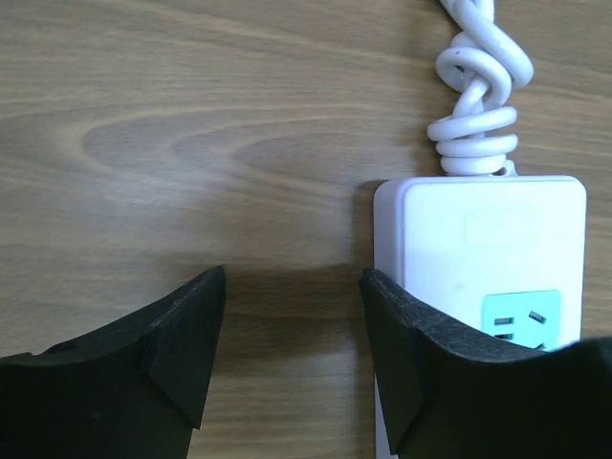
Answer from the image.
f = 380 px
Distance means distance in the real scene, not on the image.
How far do you reckon the spot at (564, 188) is from the spot at (459, 270)? Round it.
Approximately 5 cm.
What's the camera's distance to the spot at (564, 188)? Round it.
Somewhere near 14 cm.
I want to know how far the spot at (260, 355) is from the spot at (5, 244). Round it.
The distance is about 11 cm.
is the spot at (207, 45) closer than 20 cm to the camera
True or false?
True.
If I drew a straight line from the spot at (207, 45) to the spot at (529, 375), how long would it be? Round it.
About 15 cm apart.
Tell me how far into the scene the spot at (459, 270) sits, measured from the camera. Round it.
Maybe 14 cm.
